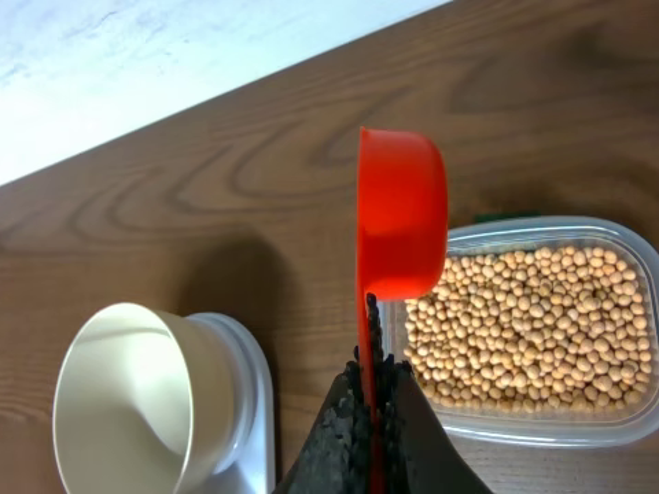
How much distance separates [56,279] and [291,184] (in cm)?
39.1

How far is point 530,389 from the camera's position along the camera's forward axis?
24.2 centimetres

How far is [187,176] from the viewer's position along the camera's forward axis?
1.669 feet

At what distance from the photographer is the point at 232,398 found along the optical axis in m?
0.36

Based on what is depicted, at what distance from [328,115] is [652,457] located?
1.164 feet

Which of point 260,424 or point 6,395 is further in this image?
point 6,395

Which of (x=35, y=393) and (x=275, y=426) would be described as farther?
(x=35, y=393)

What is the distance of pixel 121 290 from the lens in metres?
0.54

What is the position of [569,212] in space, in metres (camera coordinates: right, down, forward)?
(0.165, -0.024, 0.294)

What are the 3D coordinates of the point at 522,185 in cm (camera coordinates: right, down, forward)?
(14.0, -4.4, 31.3)

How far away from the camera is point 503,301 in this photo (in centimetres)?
25.8

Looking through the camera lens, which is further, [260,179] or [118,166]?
[118,166]

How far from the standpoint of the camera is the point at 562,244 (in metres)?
0.24

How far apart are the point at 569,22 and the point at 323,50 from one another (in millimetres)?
216

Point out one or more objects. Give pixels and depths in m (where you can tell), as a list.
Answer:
- red scoop [404, 213]
- scale [251, 380]: 0.384 m

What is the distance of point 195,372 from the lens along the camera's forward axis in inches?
12.86

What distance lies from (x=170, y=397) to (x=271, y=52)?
33.7cm

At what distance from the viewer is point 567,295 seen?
23.9 cm
